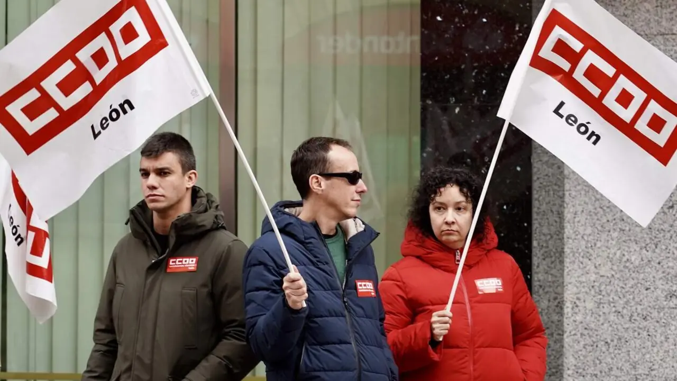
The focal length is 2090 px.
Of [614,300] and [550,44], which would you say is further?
[614,300]

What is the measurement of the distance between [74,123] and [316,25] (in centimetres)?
559

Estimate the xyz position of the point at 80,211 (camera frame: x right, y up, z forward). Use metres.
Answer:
(-1.72, -0.14, 13.88)

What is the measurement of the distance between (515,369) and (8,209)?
8.98 feet

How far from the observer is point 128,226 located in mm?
14187

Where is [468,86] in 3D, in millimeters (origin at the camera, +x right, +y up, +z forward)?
(825, 660, 13269)

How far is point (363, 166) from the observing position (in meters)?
13.6

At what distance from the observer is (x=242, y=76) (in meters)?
13.8

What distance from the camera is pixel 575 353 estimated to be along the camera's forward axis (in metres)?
12.2

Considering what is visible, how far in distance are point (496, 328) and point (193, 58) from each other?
6.66 ft

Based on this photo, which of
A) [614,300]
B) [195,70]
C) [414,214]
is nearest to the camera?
[195,70]

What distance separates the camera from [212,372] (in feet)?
29.4

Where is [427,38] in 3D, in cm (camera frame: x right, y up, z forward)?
(57, 98, 1346)

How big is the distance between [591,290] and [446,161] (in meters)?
1.49

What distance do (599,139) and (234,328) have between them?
179 cm

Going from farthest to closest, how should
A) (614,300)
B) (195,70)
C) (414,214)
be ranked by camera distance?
(614,300) → (414,214) → (195,70)

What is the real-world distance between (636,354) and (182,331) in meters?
3.94

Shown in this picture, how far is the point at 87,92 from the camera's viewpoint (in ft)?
27.4

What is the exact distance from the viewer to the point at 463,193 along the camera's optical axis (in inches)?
384

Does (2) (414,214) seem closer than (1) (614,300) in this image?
Yes

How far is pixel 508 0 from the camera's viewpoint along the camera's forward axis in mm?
13299

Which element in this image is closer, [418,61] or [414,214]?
[414,214]

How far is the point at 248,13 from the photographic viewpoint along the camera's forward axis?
13.8 metres
